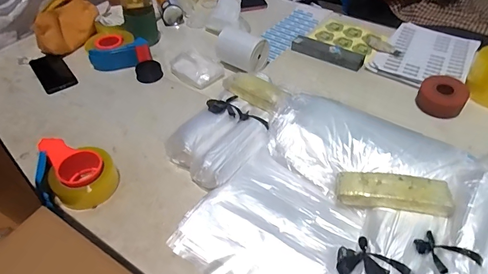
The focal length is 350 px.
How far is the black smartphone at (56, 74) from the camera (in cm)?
93.3
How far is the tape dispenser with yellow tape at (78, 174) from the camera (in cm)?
66.4
